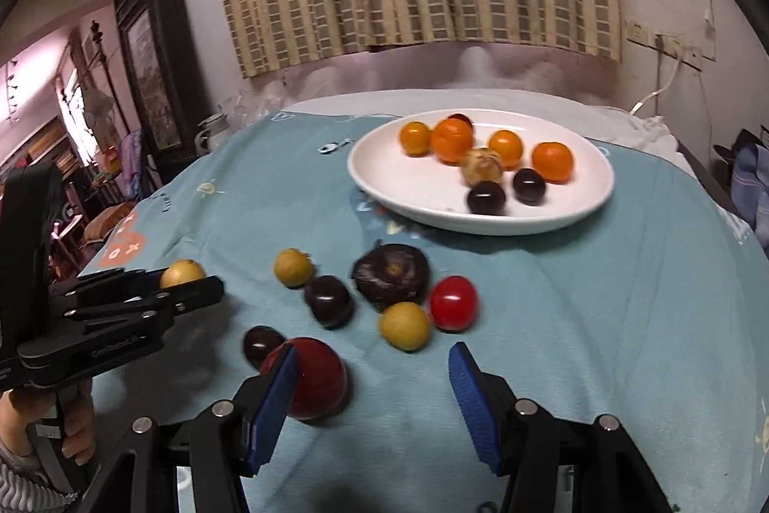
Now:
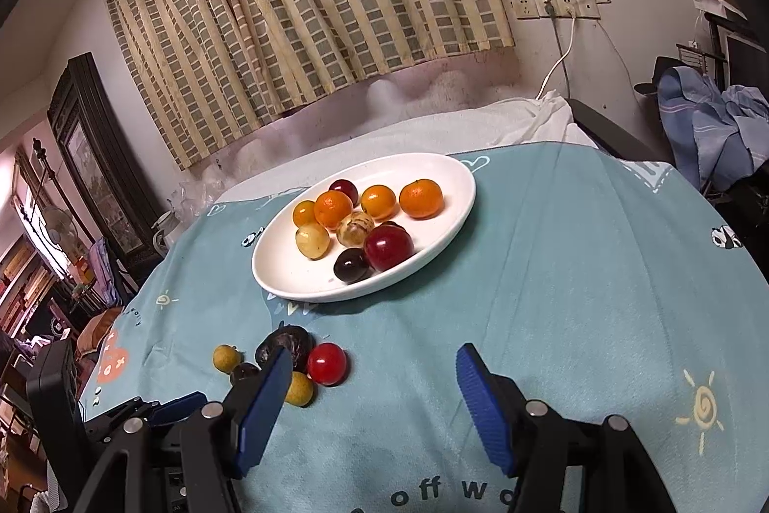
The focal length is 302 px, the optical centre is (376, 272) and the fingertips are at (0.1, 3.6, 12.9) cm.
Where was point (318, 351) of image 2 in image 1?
[445, 283]
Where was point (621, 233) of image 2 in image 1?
[727, 264]
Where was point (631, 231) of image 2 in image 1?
[733, 265]
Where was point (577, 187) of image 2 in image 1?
[692, 209]
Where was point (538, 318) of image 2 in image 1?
[671, 313]
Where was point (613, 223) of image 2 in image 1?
[721, 253]
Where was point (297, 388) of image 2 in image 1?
[410, 324]
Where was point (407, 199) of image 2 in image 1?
[542, 156]
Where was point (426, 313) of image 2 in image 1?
[567, 276]
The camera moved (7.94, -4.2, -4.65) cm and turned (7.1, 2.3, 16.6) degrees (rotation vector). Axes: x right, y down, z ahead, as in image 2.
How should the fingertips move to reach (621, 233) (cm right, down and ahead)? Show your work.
Same point in image 1: (727, 264)
Lens distortion: too large to triangulate
Depth by eye ≈ 17.1 cm
Right of the camera ≈ 18.6 cm
Down from the camera ≈ -2.9 cm
From the fingertips = (right, down, depth) − fingertips = (18.6, -2.9, 17.1) − (0.1, 3.6, 12.9) = (18.5, -6.5, 4.2) cm
Between the fingers? no
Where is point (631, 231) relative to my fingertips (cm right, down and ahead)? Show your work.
Same point in image 1: (733, 265)
Lens distortion: too large to triangulate
Depth by eye ≈ 16.8 cm
Right of the camera ≈ 19.5 cm
Down from the camera ≈ -3.2 cm
From the fingertips = (right, down, depth) − fingertips = (19.5, -3.2, 16.8) − (0.1, 3.6, 12.9) = (19.4, -6.8, 3.9) cm
Between the fingers? no
